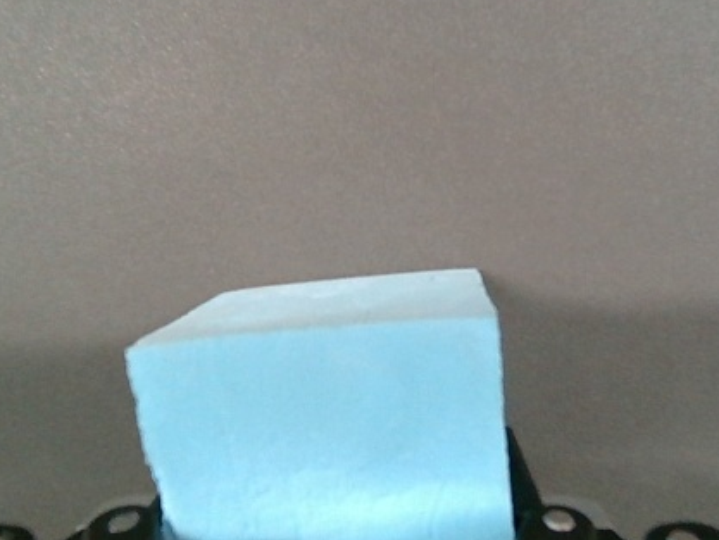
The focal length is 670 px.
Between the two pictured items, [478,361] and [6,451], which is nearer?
[478,361]

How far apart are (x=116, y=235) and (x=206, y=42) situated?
0.051 metres

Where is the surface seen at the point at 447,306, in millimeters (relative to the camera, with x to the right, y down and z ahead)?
(16, 6, 119)

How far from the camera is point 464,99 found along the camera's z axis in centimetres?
15.3

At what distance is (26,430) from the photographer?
0.168 m

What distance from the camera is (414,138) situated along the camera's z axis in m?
0.154

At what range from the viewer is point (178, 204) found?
0.160m

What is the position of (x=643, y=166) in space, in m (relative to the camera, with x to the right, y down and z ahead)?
(0.066, -0.024, 0.152)

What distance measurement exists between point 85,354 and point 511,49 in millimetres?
125

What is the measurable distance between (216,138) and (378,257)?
0.156ft

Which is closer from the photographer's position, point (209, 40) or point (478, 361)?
point (478, 361)

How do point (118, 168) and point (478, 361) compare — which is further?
point (118, 168)

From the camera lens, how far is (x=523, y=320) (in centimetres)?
15.7

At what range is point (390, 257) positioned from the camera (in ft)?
0.516

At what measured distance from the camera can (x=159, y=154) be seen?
0.522 ft

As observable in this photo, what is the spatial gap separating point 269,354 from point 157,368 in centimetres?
1.9

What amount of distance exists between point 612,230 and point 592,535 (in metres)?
0.072

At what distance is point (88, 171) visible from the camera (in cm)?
16.0

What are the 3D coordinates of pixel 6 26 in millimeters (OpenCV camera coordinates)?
(-84, -58, 158)

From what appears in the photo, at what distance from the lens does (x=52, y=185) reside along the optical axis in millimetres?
161

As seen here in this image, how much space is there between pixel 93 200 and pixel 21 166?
0.063 feet
